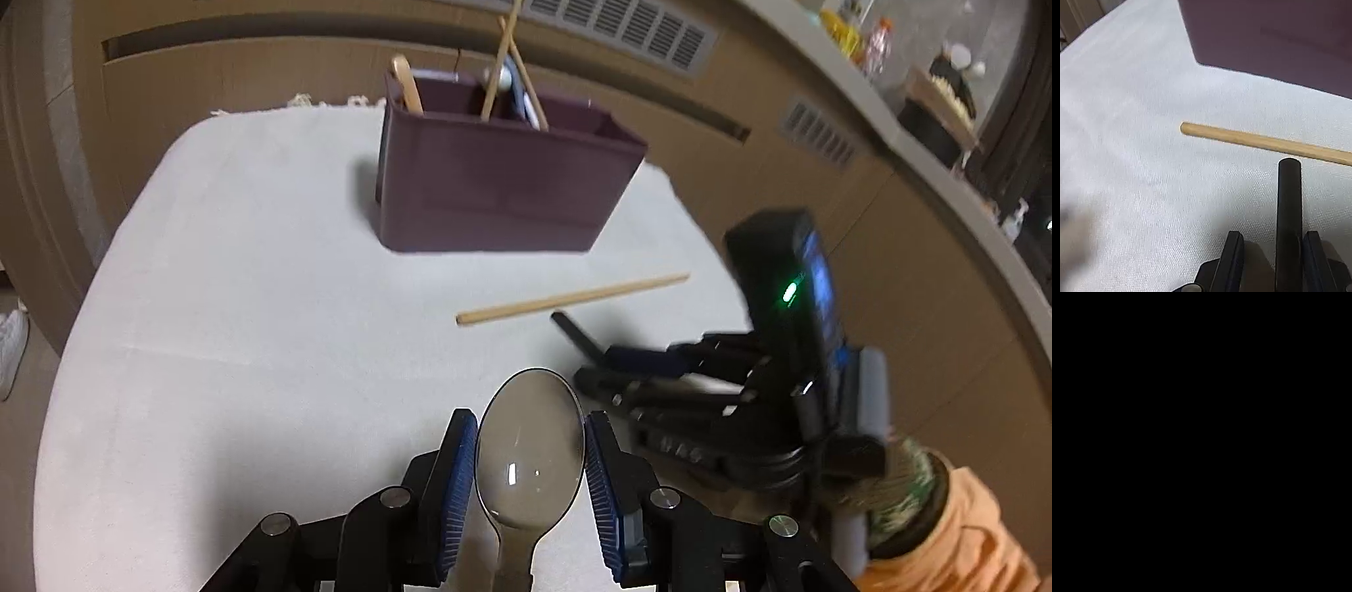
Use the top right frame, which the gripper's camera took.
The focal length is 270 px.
Tell me how far into the scene pixel (1285, 248) sits, measured from the camera. (Unit: cm)
Answer:
11.1 centimeters
Looking at this photo, what's the depth of the black utensil near (1290, 222)? (Unit: cm)
Answer:
11.8 centimeters
I need to know which of the purple caddy near (1318, 15) and pixel (1269, 290) is farther from the camera.
Answer:
the purple caddy near (1318, 15)
Find the depth of pixel (1124, 162). (Unit: cm)
Answer:
17.3 centimeters
is pixel (1113, 12) further away than 49 centimeters from cam
Write 1 for yes and 0 for no.
Answer:
0
Out of pixel (1115, 9) and pixel (1244, 186), which one is the farther away?
Answer:
pixel (1115, 9)
In this picture, how far from the camera is pixel (1228, 187)? (Unit: cm)
Answer:
14.3 centimeters
